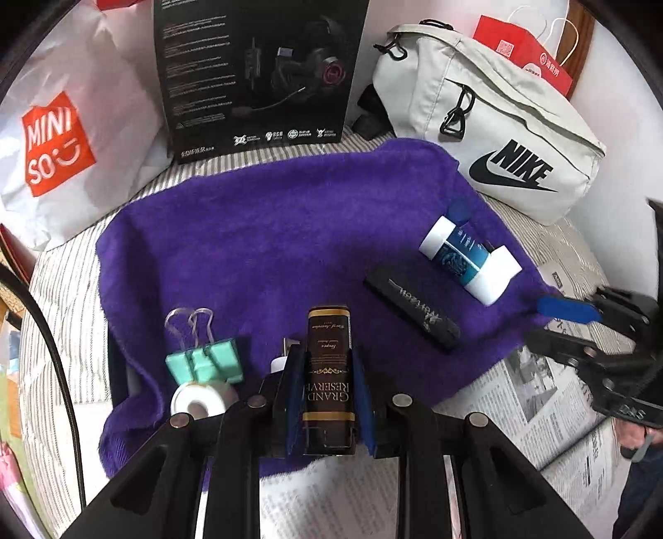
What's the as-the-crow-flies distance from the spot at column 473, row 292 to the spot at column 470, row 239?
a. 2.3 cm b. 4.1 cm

b

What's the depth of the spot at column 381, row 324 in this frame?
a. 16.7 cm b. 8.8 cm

a

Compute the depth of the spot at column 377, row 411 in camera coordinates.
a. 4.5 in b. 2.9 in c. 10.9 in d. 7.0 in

b

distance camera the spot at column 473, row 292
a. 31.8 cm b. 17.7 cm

b

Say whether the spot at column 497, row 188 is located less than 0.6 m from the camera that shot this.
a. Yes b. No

a

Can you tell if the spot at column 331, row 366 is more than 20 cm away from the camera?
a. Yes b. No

b

